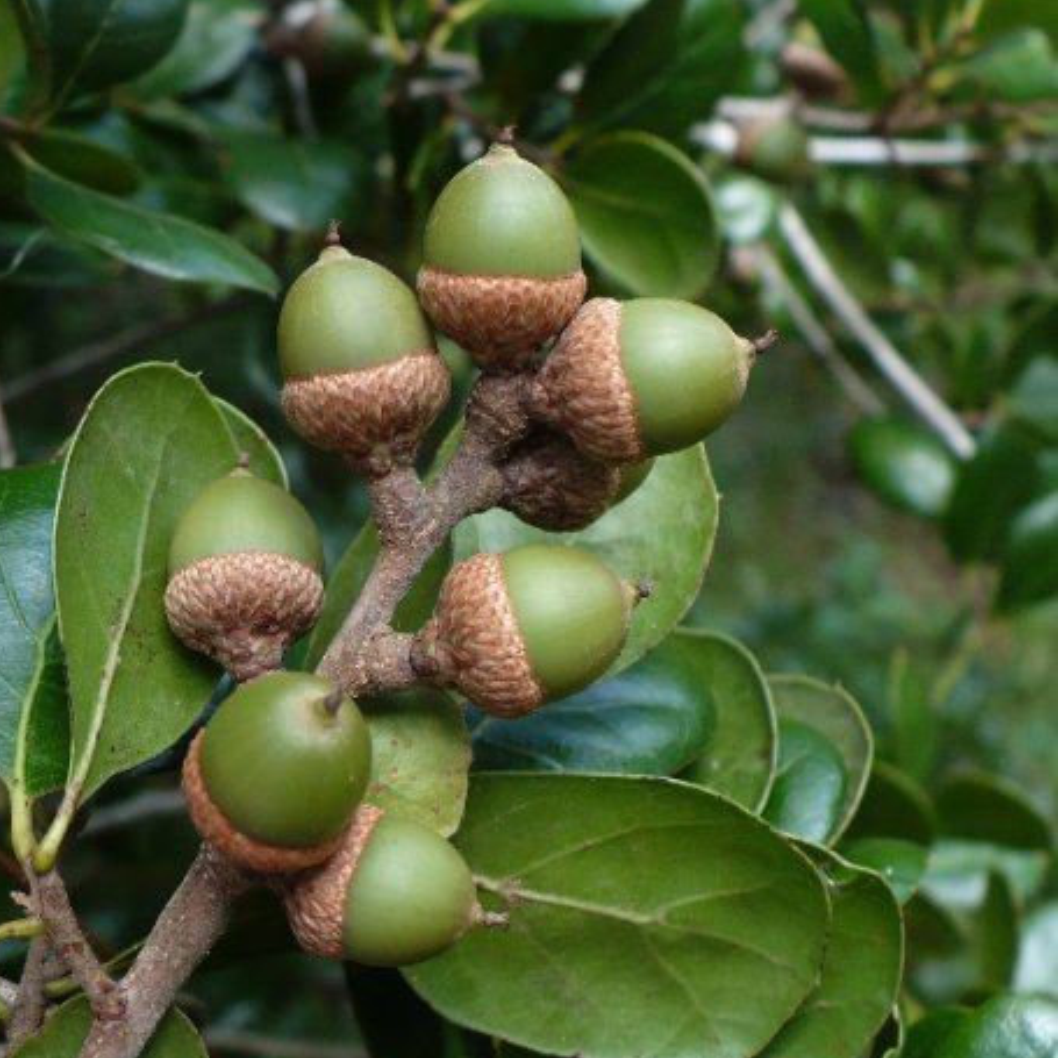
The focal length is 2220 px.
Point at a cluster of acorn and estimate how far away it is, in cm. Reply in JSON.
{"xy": [487, 603], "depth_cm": 18.3}
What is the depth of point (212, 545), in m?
0.190
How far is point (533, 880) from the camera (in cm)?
19.5
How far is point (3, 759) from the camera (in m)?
0.198
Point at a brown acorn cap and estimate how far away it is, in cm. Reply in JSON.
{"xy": [591, 387], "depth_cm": 18.3}
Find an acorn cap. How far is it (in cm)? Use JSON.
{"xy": [236, 835], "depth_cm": 17.7}
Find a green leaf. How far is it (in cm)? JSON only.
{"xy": [131, 563], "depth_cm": 19.7}
